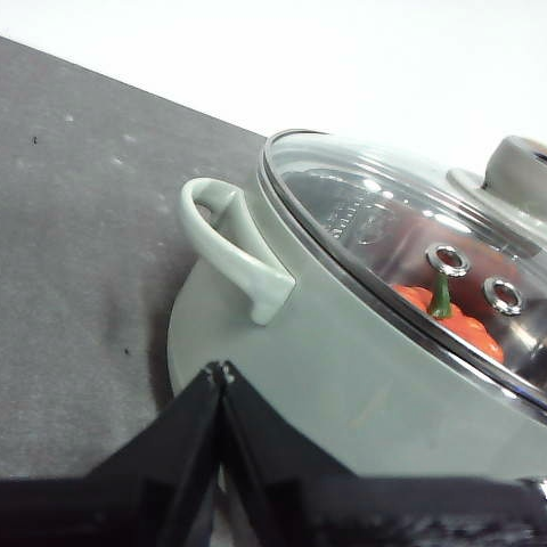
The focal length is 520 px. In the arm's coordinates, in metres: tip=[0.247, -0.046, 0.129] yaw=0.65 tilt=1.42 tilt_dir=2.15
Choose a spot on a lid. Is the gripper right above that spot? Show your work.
Lid: at (511, 299)
Going straight down, the gripper lands: below the image
Gap right in the image ≈ 0.180 m
Gap up in the image ≈ 0.148 m
Image right, in the arm's axes = (cos(yaw), sin(yaw)) = (cos(0.65), sin(0.65)) = (0.796, 0.605)
Image up, in the arm's axes = (-sin(yaw), cos(yaw)) = (-0.605, 0.796)
Move = gap right × image right + gap up × image up = 0.180 × (0.796, 0.605) + 0.148 × (-0.605, 0.796) = (0.054, 0.227) m
Target = tip + move = (0.247, -0.046) + (0.054, 0.227) = (0.301, 0.181) m
Length of the move = √(0.054² + 0.227²) = 0.233 m
Lined up (within 0.02 m)? 0.233 ≥ 0.02, so no
